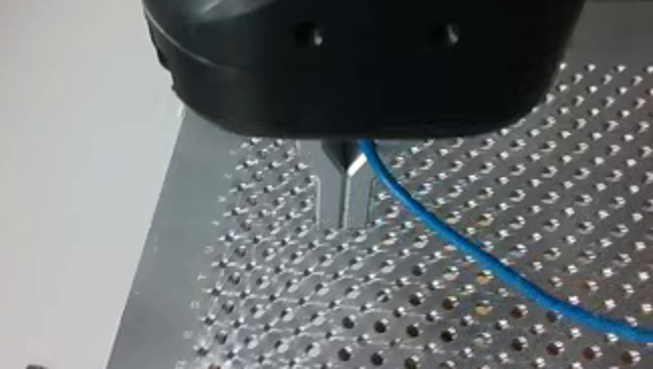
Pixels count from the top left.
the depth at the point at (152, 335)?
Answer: 395 mm.
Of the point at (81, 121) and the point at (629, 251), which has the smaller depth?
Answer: The point at (629, 251).
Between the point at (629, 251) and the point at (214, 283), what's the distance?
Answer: 263 mm.
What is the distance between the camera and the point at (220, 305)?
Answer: 399 mm.
